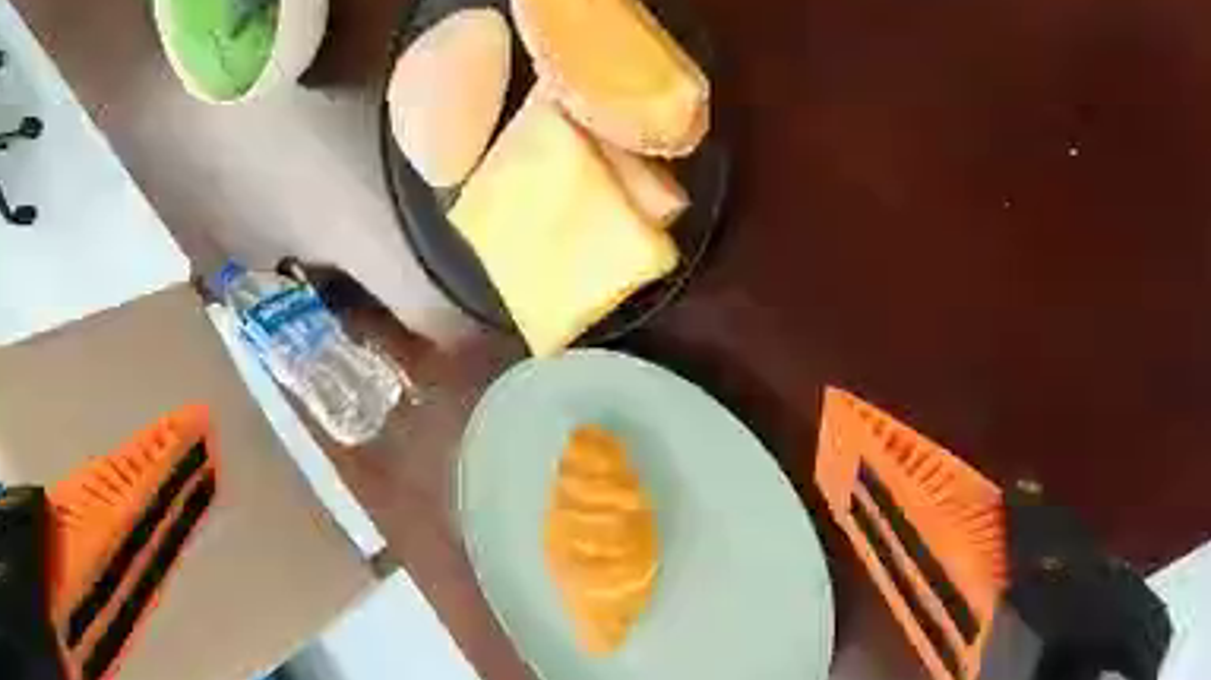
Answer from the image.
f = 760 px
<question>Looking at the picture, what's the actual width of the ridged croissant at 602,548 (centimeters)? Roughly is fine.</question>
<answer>Around 7 cm, I'd say.</answer>
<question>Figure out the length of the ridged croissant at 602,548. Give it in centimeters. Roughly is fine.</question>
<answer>Roughly 14 cm.</answer>
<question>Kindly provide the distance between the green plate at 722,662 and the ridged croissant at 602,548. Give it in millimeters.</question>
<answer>~98 mm</answer>
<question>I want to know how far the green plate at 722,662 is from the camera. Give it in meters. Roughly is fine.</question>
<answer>Around 0.44 m.</answer>
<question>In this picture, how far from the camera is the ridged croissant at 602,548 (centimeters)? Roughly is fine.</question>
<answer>The camera is 45 cm from the ridged croissant at 602,548.</answer>
